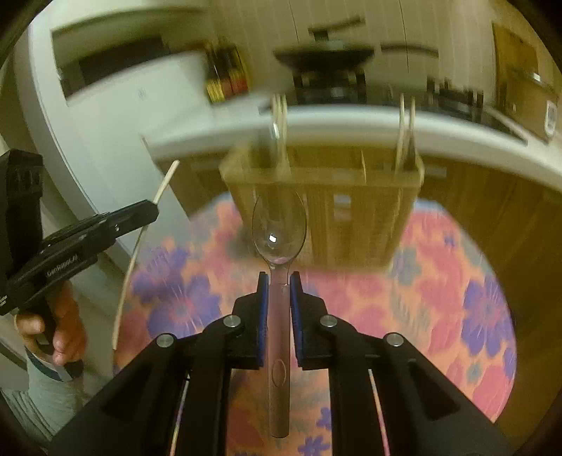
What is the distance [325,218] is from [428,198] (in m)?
0.362

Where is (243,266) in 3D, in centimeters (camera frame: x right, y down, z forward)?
(-5.1, 5.4, 30.1)

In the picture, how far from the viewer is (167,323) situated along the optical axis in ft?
0.831

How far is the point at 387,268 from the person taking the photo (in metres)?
0.249

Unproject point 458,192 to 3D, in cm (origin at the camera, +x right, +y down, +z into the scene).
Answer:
(40.6, -8.1, 36.0)

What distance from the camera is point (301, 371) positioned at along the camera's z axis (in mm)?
191

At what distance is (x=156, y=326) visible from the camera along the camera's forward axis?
0.252 m

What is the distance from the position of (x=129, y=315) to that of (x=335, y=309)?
0.316 meters

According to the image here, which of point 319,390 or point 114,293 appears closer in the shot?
point 319,390

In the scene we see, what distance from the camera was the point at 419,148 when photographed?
12.72 inches

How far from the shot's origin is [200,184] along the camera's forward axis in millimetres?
598

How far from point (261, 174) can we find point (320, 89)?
523 mm

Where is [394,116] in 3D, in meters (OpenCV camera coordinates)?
(0.223, -0.218, 0.336)

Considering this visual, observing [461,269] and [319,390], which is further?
[461,269]

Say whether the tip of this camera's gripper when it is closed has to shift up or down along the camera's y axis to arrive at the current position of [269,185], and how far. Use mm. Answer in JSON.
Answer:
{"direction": "up", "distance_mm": 74}

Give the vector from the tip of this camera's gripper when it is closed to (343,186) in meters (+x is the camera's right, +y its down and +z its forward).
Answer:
(0.051, -0.071, 0.039)

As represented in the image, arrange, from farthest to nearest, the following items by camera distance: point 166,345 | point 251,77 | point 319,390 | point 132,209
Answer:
point 251,77, point 319,390, point 132,209, point 166,345

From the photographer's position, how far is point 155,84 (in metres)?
0.492

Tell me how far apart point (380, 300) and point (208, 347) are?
22.4 centimetres

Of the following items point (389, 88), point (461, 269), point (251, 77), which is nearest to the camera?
point (461, 269)

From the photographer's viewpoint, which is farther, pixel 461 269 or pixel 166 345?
pixel 461 269

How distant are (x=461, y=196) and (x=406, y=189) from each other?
37.8 centimetres

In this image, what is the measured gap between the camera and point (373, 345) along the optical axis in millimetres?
68

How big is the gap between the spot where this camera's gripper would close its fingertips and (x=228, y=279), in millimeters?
180

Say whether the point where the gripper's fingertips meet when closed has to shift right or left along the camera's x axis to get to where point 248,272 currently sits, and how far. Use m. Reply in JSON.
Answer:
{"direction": "left", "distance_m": 0.045}

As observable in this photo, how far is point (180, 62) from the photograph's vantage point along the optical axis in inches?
21.78

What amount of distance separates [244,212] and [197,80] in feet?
2.516
